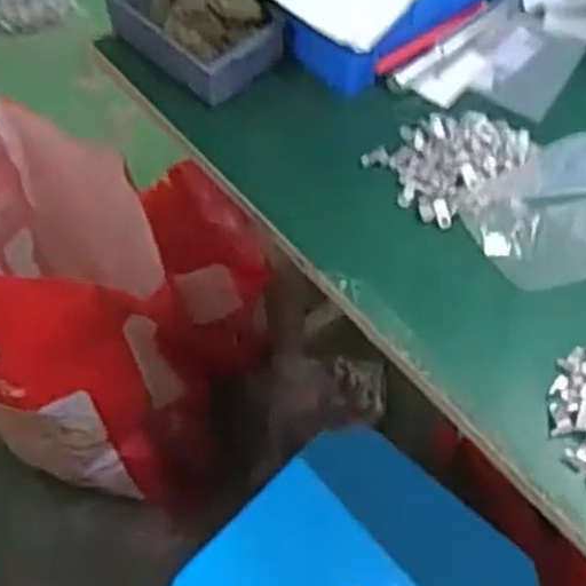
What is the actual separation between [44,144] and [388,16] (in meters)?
0.480

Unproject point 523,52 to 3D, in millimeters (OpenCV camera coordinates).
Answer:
(221, -230, 842)

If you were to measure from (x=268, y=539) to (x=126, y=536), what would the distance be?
1.674 ft

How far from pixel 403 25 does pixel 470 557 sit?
495mm

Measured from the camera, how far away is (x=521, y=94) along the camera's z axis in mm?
813

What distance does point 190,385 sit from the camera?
1240mm

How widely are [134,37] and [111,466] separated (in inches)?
25.24

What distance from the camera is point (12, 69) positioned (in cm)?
187.0

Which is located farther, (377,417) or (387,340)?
(377,417)

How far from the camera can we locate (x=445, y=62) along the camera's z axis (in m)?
0.826

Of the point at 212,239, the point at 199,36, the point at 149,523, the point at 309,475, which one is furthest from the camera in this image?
the point at 149,523

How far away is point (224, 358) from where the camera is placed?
1255 mm

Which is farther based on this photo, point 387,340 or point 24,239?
point 24,239

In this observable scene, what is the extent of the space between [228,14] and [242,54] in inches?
1.36

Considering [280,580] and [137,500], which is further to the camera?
[137,500]

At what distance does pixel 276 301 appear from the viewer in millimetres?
1256

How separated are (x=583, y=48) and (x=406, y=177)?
25.0cm

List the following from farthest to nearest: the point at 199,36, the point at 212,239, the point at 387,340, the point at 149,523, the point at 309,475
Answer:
the point at 149,523, the point at 212,239, the point at 309,475, the point at 199,36, the point at 387,340

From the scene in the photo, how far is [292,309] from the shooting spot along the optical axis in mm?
1271

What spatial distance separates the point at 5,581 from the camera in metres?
1.304

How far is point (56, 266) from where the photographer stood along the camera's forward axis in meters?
1.211

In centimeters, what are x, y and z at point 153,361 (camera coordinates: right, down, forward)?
(-17.8, 8.9, 117.1)

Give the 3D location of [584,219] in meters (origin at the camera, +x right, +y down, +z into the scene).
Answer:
(0.208, -0.053, 0.620)
